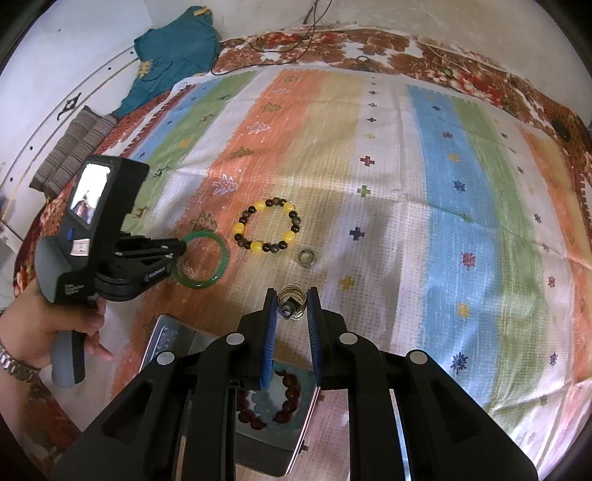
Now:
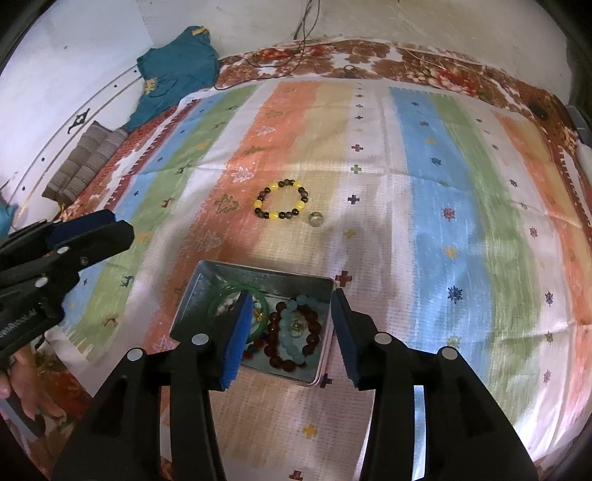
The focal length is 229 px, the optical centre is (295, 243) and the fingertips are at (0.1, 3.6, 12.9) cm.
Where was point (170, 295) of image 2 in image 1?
[139, 330]
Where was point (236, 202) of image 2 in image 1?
[215, 222]
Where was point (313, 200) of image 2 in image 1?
[306, 230]
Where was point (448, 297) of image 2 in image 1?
[451, 366]
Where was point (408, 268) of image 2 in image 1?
[412, 335]
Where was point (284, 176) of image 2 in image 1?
[273, 192]
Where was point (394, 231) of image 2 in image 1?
[403, 283]
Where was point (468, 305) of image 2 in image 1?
[470, 376]
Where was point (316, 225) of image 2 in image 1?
[307, 266]
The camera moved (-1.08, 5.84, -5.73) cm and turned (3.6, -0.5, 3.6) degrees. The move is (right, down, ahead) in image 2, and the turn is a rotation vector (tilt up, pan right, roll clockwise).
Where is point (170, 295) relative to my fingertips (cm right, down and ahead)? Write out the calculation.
Same point in image 1: (139, 330)
Lens distortion: too large to triangulate
Estimated depth ≈ 24.8 cm
Right of the camera ≈ -15.6 cm
Down from the camera ≈ 6.5 cm
From the fingertips = (right, down, depth) - fingertips = (-15.6, 6.5, 24.8) - (0.1, 3.6, 12.9) = (-15.7, 2.9, 11.9) cm
Is that point where the fingertips would close? no
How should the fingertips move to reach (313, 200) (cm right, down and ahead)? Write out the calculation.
Same point in image 1: (306, 230)
Lens distortion: small
With the camera's turn undone = (306, 230) rotated by (-3.6, 0.5, -3.6) degrees = (308, 244)
Disparity in y = 244 - 200 = 44 px
Pixels from centre = 244 - 243 = 1 px
Depth = (focal length * move down - pixels from centre * move ahead) / disparity = (229 * 5.84 - 1 * (-5.73)) / 44 = (1337.36 - (-5.73)) / 44 = 1343.09 / 44 = 30.5 cm
Right of the camera = (x - centre x) * depth / focal length = (313 - 295) * 30.5 / 229 = 2.4 cm
Down from the camera = (y - centre y) * depth / focal length = (200 - 243) * 30.5 / 229 = -5.7 cm
From the fingertips = (right, down, depth) - fingertips = (2.4, -5.7, 30.5) - (0.1, 3.6, 12.9) = (2.3, -9.3, 17.6) cm
Is that point where the fingertips would close? no
